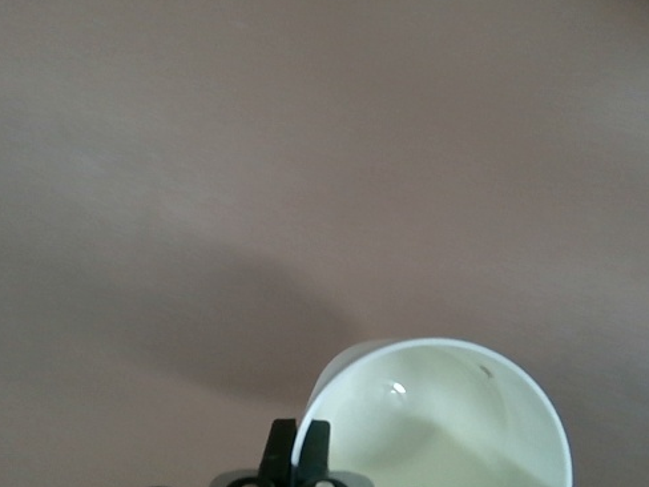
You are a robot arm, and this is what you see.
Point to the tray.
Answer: I can't tell, because I don't see any tray.
